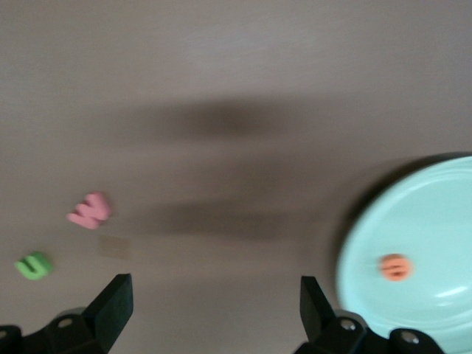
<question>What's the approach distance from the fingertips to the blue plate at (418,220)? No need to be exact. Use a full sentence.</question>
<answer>For the fingertips to be even with the blue plate, the arm must advance 8cm.</answer>
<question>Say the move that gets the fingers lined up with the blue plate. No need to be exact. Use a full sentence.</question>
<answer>The horizontal and vertical correction to target the blue plate is 17cm right and 1cm up.</answer>
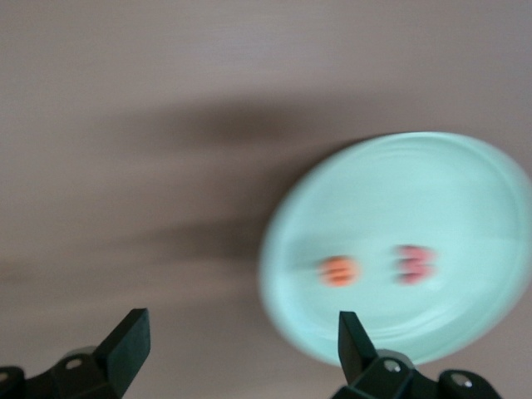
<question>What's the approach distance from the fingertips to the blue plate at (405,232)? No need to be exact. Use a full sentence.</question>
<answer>For the fingertips to be even with the blue plate, the arm must advance 9cm.</answer>
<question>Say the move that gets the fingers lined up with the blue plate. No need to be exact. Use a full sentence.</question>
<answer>The horizontal and vertical correction to target the blue plate is 12cm right and 2cm up.</answer>
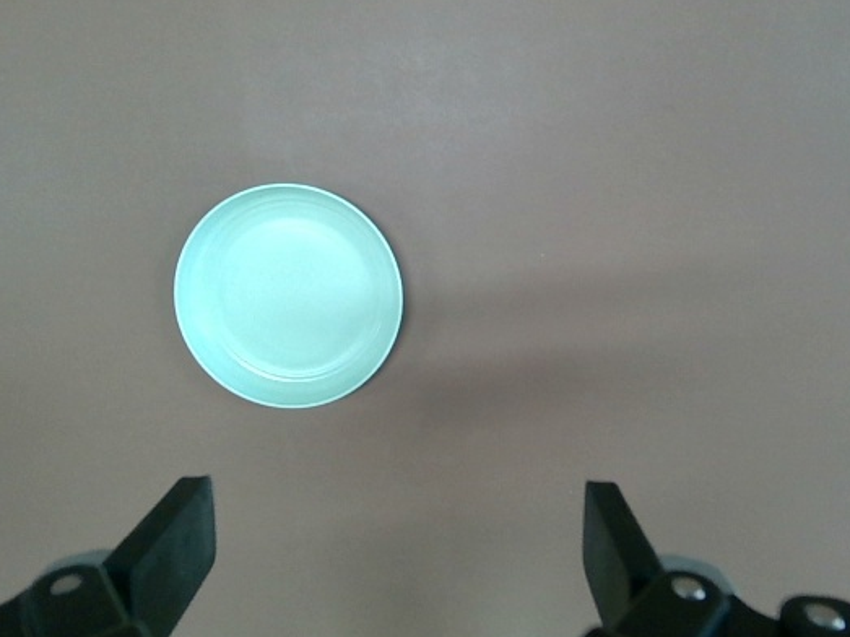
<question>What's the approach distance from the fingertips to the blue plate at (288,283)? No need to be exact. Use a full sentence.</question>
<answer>For the fingertips to be even with the blue plate, the arm must advance 40cm.</answer>
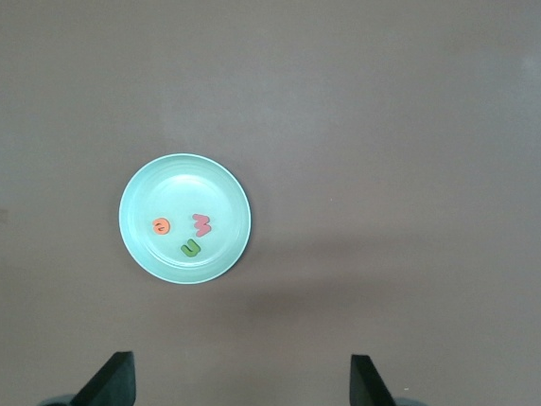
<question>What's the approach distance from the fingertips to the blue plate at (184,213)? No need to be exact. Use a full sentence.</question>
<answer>For the fingertips to be even with the blue plate, the arm must advance 41cm.</answer>
